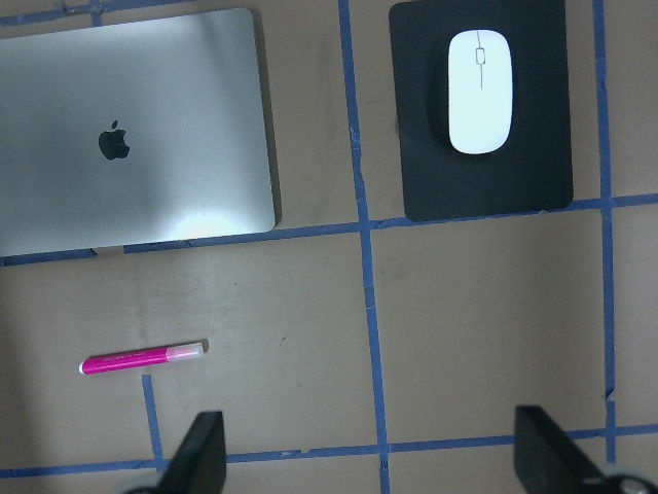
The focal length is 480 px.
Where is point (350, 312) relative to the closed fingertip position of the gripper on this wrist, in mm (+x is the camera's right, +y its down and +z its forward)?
(8, 10, 337)

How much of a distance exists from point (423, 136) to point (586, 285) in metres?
0.22

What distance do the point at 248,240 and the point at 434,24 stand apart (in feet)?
0.91

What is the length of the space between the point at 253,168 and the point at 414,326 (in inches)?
9.06

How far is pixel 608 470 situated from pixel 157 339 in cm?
49.9

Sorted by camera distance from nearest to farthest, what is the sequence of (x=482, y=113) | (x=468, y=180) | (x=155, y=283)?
(x=482, y=113)
(x=468, y=180)
(x=155, y=283)

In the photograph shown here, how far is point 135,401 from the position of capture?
0.52 m

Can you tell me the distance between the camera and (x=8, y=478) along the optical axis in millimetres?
542

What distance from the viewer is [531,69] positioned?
1.499 feet

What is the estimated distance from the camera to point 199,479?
11.9 centimetres

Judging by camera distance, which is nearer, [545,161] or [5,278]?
[545,161]

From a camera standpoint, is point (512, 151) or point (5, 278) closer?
point (512, 151)

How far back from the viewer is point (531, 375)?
0.50 meters

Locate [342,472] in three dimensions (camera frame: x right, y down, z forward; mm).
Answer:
(13, 246, 520)

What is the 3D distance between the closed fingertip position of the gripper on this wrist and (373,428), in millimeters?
379

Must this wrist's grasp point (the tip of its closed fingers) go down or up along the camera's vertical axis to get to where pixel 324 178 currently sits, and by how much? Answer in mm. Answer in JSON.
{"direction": "up", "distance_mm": 126}

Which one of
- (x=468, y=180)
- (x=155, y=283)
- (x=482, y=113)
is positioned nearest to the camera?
(x=482, y=113)

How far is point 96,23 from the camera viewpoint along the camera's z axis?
47.1cm

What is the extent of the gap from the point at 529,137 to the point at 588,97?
0.07 meters

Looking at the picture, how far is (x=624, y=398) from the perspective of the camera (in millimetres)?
495

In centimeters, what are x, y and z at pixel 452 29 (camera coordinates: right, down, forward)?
(11.6, -20.8, 45.6)

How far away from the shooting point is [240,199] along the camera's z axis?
479mm

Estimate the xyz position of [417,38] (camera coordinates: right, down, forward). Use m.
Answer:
(0.083, -0.200, 0.459)

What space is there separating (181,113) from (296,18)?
0.15m

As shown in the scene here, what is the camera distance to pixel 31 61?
473 mm

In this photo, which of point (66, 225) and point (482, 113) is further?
point (66, 225)

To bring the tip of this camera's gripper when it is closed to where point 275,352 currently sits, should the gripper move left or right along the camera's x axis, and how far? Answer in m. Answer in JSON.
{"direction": "left", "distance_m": 0.071}
